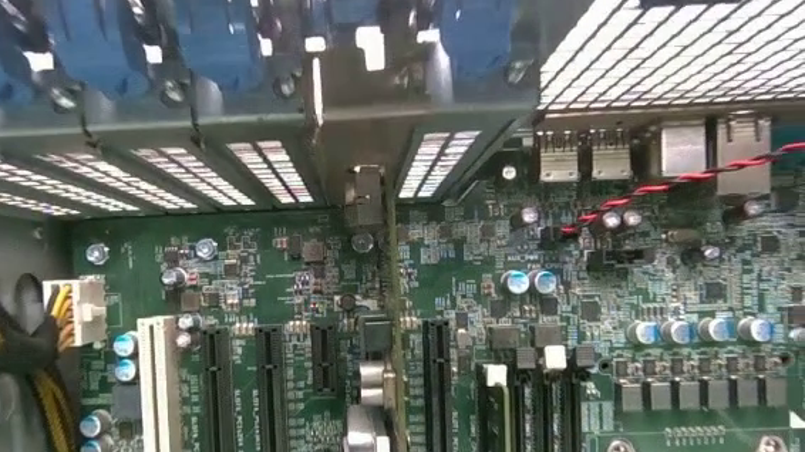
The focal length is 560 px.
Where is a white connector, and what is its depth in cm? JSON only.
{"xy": [88, 294], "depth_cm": 19.9}
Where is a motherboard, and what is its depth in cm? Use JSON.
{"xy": [603, 374], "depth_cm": 20.9}
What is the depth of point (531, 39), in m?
0.10
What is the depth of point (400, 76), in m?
0.10
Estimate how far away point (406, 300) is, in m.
0.21
